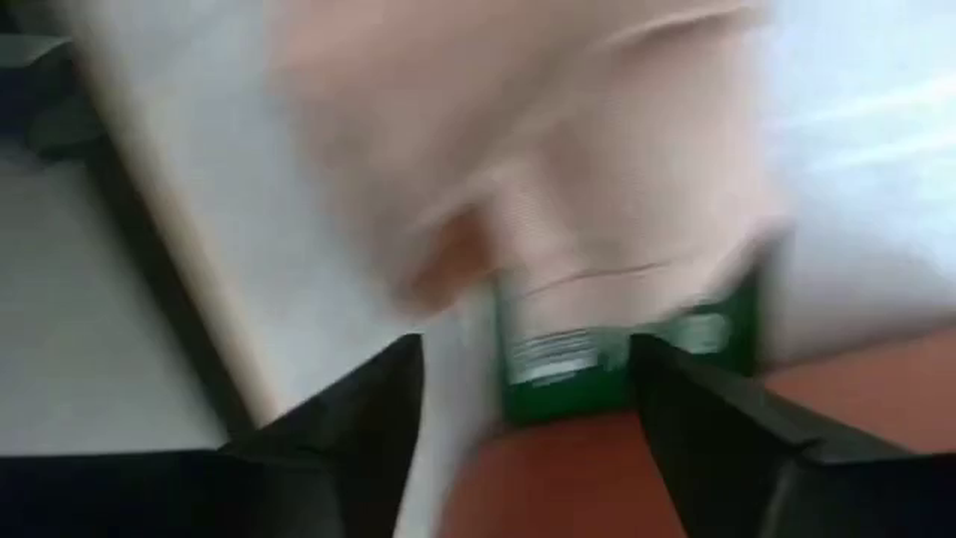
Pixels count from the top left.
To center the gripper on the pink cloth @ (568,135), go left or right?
Right.
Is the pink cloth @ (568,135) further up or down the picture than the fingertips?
Up.
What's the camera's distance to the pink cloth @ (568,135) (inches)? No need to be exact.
6 inches.
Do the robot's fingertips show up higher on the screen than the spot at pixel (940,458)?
Yes.
